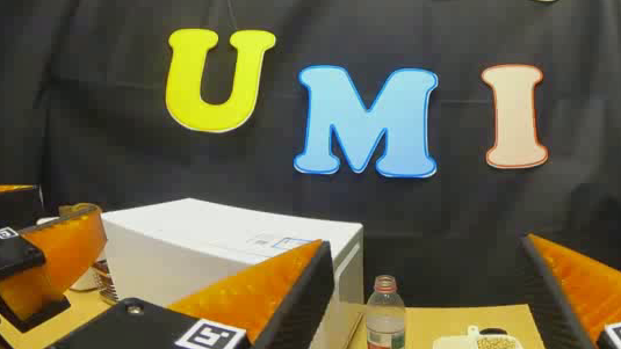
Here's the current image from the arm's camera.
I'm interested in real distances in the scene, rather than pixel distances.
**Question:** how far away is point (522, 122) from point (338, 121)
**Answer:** approx. 45.8 centimeters

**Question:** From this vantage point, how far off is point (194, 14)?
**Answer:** approx. 101.4 centimeters

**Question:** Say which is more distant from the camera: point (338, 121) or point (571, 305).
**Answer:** point (338, 121)

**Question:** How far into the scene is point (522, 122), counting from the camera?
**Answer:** approx. 78.9 centimeters

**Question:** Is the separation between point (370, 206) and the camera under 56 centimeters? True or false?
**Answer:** false

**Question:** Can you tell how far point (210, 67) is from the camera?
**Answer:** approx. 100.6 centimeters

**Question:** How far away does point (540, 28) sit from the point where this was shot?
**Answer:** approx. 76.1 centimeters

